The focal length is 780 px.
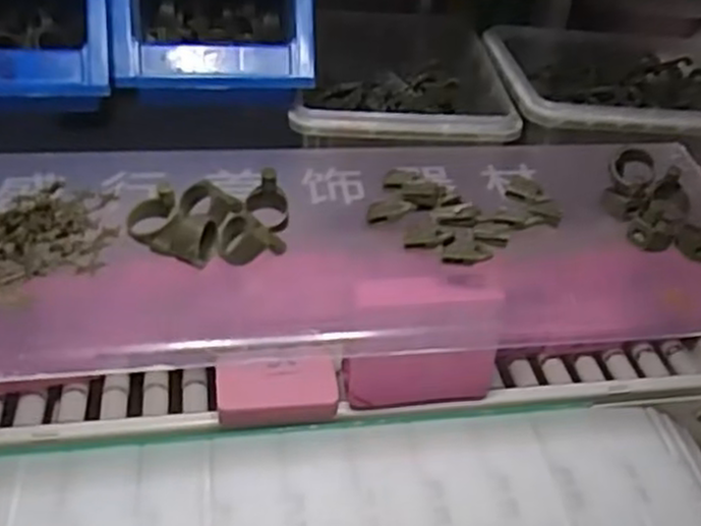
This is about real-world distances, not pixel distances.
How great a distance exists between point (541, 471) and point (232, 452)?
175 millimetres

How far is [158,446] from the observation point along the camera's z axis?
1.436 ft

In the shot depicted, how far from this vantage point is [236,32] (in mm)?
583

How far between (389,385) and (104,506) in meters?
0.17

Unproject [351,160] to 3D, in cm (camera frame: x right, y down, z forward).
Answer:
(0.1, -6.6, 50.2)

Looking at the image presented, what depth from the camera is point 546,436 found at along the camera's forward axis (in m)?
0.46

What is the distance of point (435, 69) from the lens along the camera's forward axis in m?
0.66

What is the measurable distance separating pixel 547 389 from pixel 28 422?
31.8 cm

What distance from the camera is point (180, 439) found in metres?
0.45

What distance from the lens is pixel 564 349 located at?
0.52 metres

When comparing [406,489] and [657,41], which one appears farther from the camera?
[657,41]

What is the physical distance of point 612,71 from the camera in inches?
24.76

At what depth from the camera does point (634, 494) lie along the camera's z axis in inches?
17.02

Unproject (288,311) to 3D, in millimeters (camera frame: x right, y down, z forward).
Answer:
(-40, 31, 501)

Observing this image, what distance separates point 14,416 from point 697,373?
1.421 ft

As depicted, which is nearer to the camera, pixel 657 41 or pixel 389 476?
pixel 389 476

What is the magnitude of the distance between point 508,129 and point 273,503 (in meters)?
0.29

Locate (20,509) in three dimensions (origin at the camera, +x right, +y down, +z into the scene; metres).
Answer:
(-0.166, 0.124, 0.400)

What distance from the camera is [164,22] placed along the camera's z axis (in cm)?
55.9

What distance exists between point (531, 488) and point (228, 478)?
0.17 meters

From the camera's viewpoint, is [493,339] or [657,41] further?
[657,41]

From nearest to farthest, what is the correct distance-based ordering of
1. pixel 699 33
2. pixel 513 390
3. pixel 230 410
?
pixel 230 410 < pixel 513 390 < pixel 699 33

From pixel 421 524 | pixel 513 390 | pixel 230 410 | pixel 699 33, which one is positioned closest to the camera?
pixel 421 524
